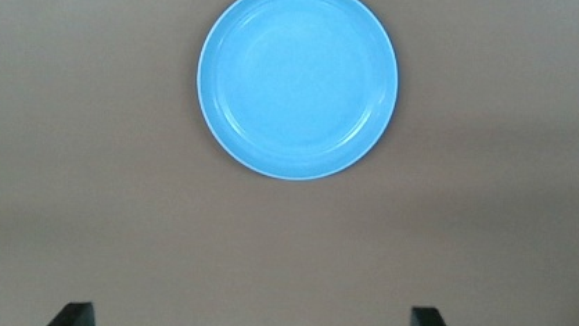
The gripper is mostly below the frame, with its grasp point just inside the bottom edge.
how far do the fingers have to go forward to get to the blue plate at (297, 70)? roughly 394 mm
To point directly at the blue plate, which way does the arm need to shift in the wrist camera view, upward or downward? up
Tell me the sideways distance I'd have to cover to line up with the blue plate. right by 19 mm
